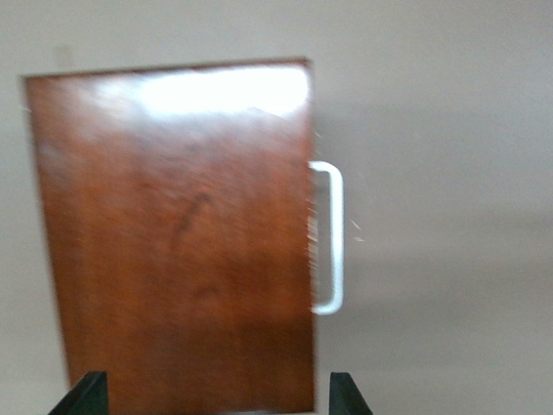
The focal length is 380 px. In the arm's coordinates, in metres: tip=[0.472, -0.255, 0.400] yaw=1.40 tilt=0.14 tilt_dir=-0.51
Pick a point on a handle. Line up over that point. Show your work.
Handle: at (325, 308)
Going straight down, the gripper lands at: (242, 258)
Offset right in the picture ≈ 0.116 m
Offset up in the picture ≈ -0.137 m
Picture right, in the arm's axes = (cos(yaw), sin(yaw)) = (cos(1.40), sin(1.40)) = (0.170, 0.985)
Picture up, in the arm's axes = (-sin(yaw), cos(yaw)) = (-0.985, 0.170)
Move = offset right × picture right + offset up × picture up = 0.116 × (0.170, 0.985) + (-0.137) × (-0.985, 0.170) = (0.155, 0.091) m
Goal = tip + move = (0.472, -0.255) + (0.155, 0.091) = (0.627, -0.164) m
Length of the move = √(0.155² + 0.091²) = 0.180 m
Lined up already (within 0.02 m)? 0.180 ≥ 0.02, so no
